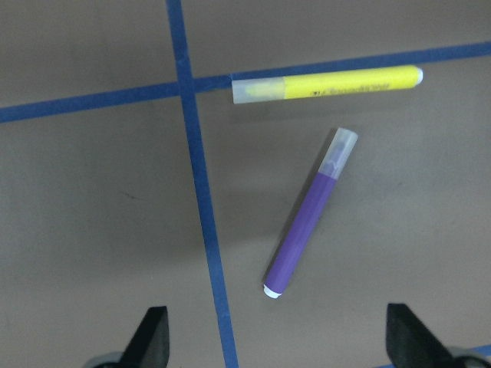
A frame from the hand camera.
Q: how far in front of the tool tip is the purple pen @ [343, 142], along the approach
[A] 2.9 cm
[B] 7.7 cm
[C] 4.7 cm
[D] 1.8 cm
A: [B] 7.7 cm
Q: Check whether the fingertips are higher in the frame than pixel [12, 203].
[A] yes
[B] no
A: [B] no
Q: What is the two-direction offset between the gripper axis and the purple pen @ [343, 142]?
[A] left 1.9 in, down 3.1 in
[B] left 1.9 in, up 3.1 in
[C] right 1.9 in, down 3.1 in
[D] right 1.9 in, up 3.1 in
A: [D] right 1.9 in, up 3.1 in
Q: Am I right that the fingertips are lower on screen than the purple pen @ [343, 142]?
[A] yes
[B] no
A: [A] yes
